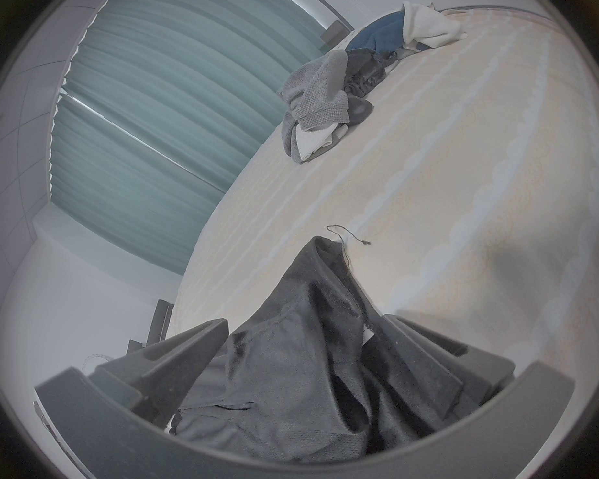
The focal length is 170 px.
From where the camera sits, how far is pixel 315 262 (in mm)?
134

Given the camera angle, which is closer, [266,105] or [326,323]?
[326,323]

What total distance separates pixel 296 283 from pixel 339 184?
0.424 feet

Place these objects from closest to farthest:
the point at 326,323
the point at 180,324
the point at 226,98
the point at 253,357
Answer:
1. the point at 326,323
2. the point at 253,357
3. the point at 180,324
4. the point at 226,98

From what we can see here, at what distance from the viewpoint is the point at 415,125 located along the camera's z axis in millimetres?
141

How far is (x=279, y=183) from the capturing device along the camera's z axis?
0.36 metres

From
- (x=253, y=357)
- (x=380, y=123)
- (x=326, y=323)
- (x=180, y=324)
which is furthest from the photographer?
(x=180, y=324)

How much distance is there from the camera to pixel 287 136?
0.35 meters

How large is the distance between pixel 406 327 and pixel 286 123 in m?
0.42

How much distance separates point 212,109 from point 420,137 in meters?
1.57

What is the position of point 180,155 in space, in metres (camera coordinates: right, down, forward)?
(-1.082, -0.758, 1.226)

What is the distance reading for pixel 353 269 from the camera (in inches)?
5.41

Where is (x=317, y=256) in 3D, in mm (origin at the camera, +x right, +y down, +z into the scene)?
(15, 14, 133)

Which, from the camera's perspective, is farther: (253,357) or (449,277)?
(253,357)

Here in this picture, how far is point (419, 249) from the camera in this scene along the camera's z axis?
0.10 metres

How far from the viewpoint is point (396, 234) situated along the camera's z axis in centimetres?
11.9

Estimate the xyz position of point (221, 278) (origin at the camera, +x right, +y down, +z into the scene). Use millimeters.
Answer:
(-187, 95, 376)

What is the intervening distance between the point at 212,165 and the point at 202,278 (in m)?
1.24

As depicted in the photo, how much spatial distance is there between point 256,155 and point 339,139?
3.080 feet

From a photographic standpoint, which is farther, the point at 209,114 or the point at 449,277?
the point at 209,114

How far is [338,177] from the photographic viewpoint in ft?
0.68

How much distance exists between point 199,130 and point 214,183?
0.52m

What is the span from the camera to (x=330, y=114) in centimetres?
21.2
